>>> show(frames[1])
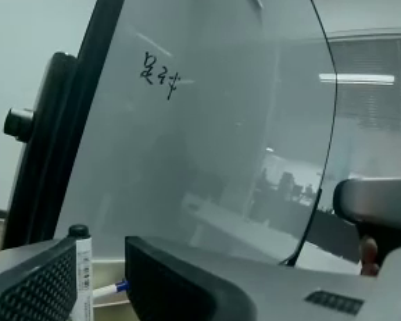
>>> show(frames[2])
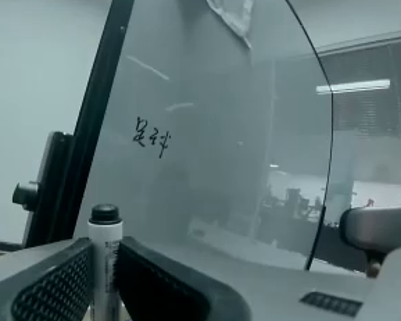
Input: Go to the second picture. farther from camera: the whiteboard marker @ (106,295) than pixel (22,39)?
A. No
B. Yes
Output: A
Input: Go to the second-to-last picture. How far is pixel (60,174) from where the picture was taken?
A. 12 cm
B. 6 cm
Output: A
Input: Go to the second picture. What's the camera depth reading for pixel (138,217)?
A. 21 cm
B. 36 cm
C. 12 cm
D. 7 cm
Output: A
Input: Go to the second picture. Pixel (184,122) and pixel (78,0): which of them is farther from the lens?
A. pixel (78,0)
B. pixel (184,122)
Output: A
